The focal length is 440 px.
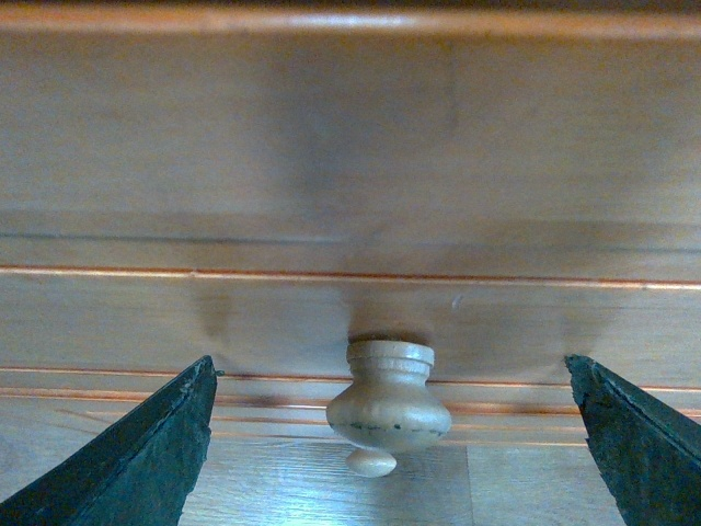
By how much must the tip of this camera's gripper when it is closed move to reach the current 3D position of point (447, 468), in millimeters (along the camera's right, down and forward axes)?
(76, 152, 278)

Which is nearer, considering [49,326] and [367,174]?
[367,174]

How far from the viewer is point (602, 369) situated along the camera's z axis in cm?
8.9

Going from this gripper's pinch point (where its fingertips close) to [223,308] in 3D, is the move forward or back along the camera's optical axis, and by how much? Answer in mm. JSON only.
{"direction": "back", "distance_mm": 20}

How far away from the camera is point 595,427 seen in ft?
0.295

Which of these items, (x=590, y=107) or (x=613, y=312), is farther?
(x=613, y=312)

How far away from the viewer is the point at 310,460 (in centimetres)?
38.6

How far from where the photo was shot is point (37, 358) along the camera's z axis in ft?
0.379

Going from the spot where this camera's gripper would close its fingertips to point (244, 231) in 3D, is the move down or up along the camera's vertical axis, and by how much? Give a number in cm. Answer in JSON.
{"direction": "up", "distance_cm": 2.7}

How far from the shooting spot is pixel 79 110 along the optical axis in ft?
0.146

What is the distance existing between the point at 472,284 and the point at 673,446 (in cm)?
4.4

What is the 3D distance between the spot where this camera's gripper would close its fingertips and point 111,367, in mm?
77

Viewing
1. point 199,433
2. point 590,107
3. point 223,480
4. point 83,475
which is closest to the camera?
point 590,107

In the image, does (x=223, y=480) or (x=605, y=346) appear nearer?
(x=605, y=346)

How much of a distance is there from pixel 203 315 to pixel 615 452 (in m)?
0.085

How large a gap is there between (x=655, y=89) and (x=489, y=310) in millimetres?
45

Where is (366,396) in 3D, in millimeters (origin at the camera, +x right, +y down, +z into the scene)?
(3, 26, 87)

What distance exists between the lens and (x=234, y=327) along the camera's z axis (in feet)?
0.292

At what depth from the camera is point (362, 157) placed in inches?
1.93

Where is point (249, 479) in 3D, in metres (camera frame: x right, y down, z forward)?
(-0.089, 0.185, 0.379)

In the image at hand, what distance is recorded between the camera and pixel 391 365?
88 mm

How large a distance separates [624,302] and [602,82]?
4.8 cm

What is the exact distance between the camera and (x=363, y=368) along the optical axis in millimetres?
90

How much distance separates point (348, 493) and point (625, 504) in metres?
0.329

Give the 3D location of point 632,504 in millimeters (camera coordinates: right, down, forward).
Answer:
(53, 45, 82)

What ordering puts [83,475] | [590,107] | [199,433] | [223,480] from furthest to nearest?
[223,480] > [199,433] > [83,475] > [590,107]

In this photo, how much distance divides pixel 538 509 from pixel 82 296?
40.3 cm
